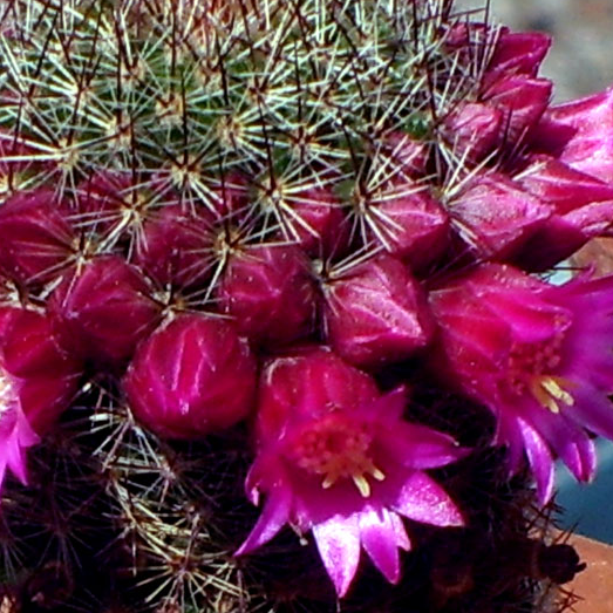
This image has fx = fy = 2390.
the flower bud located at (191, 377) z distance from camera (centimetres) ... 21.8
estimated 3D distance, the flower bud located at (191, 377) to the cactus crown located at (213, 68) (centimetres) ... 3.2
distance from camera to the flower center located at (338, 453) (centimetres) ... 21.8
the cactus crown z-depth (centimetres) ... 23.1
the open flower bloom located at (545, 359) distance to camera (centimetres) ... 22.5
